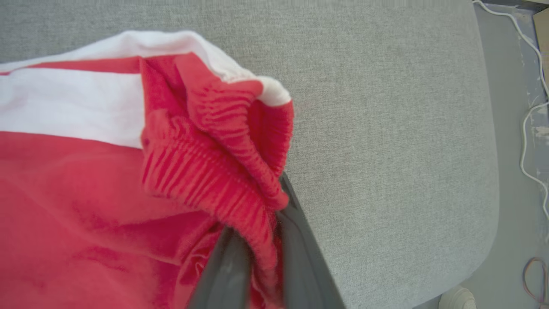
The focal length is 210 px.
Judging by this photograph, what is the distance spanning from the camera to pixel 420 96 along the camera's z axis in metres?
0.174

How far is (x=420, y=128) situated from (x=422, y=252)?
10.9 cm

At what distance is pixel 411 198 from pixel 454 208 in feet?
0.192

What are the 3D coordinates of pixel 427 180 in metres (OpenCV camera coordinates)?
(0.134, 0.023, 0.179)

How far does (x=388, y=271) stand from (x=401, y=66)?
171mm

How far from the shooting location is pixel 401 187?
0.561ft

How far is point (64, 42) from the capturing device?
4.68 inches

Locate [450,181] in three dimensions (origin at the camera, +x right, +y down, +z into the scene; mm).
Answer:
(164, 26, 188)

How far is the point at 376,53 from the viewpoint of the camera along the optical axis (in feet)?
0.541

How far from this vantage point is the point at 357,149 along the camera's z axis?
15.9 centimetres

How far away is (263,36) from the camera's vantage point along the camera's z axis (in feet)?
0.474

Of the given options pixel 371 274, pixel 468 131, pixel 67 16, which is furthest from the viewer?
pixel 468 131

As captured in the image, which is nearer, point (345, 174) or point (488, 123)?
point (345, 174)

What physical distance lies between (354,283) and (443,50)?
21.8 centimetres

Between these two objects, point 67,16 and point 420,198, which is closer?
point 67,16

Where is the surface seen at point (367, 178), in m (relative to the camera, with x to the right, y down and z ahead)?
(0.074, 0.020, 0.162)

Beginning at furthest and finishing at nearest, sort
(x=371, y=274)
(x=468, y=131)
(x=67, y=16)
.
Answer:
1. (x=468, y=131)
2. (x=371, y=274)
3. (x=67, y=16)

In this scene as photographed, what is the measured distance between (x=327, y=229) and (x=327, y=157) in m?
0.056

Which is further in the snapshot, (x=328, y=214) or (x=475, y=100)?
(x=475, y=100)

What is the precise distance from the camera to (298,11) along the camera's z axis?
0.496 feet

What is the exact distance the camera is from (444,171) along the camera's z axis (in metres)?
0.184

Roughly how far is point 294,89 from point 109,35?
0.122m

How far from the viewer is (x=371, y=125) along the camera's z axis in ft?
0.529
